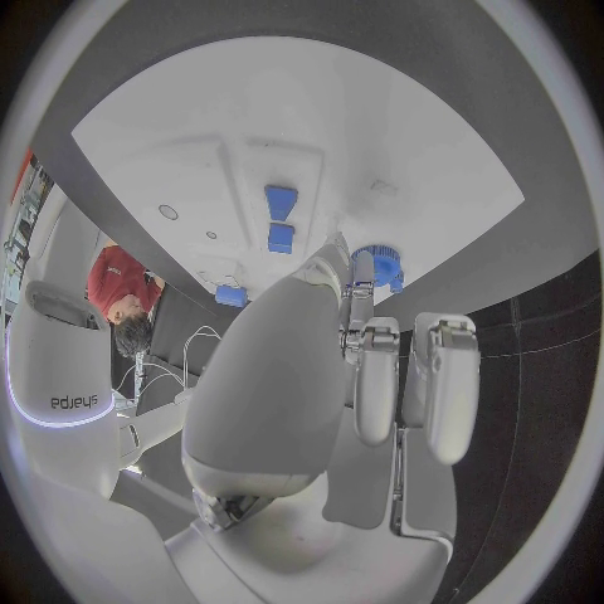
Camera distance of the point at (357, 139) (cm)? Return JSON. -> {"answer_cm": 8.1}
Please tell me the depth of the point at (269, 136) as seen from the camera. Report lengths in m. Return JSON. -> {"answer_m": 0.085}
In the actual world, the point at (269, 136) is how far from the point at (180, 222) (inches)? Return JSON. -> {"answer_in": 5.1}
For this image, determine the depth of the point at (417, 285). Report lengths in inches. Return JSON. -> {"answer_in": 8.6}
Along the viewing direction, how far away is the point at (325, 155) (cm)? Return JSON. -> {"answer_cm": 9.3}
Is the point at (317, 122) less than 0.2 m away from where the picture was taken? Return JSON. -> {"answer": true}
